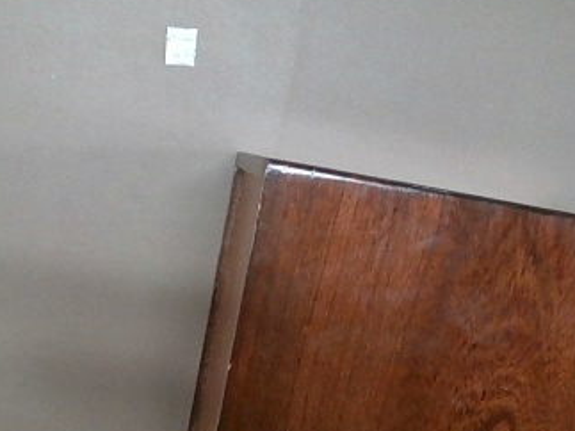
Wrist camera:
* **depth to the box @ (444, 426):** 391 millimeters.
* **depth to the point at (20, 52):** 532 millimeters.
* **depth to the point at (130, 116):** 551 millimeters.
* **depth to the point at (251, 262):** 365 millimeters.
